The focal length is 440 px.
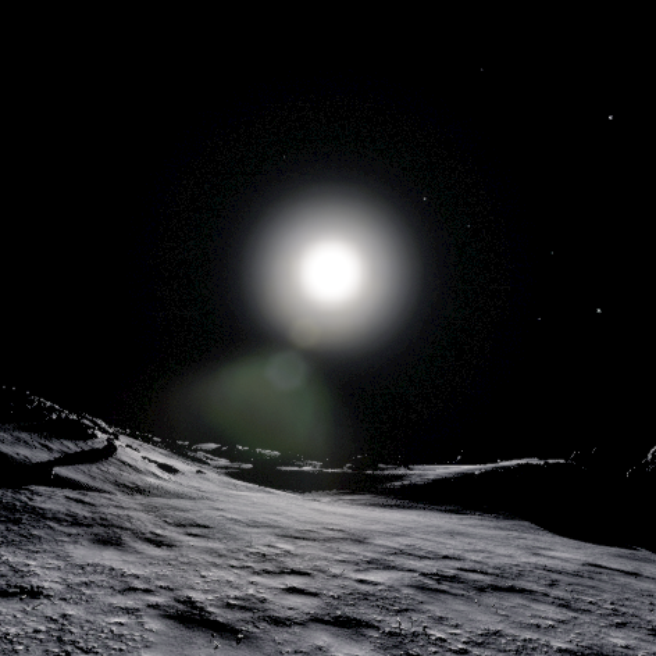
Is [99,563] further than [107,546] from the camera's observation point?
No

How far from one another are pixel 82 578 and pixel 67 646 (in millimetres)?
2131

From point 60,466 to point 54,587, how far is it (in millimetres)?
10875

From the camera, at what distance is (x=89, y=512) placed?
9867mm

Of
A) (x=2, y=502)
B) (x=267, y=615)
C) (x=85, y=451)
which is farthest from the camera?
(x=85, y=451)

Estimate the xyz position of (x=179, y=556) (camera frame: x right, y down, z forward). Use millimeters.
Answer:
(-2684, 4203, 7576)

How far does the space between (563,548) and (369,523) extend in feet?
17.8

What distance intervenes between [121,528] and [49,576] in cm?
340

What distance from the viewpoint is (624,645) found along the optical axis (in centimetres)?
588

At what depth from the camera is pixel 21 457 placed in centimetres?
1378

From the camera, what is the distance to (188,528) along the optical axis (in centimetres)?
1008

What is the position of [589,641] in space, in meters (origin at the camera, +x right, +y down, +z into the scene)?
(3.41, 4.20, 5.87)

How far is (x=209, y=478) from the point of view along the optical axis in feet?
71.4

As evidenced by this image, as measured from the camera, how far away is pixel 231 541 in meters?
9.33

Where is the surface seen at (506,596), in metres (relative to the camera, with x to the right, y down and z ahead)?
(2.94, 4.57, 7.37)

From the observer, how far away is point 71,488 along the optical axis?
13.0 m

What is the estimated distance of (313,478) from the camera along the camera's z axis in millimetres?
27041

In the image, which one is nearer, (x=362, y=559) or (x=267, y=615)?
(x=267, y=615)

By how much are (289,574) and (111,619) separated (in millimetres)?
3282

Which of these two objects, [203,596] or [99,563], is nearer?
[203,596]

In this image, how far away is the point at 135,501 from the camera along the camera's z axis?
13.0 metres

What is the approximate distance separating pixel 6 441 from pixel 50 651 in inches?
571

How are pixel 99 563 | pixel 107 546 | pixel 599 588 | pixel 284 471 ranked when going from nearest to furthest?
1. pixel 99 563
2. pixel 107 546
3. pixel 599 588
4. pixel 284 471
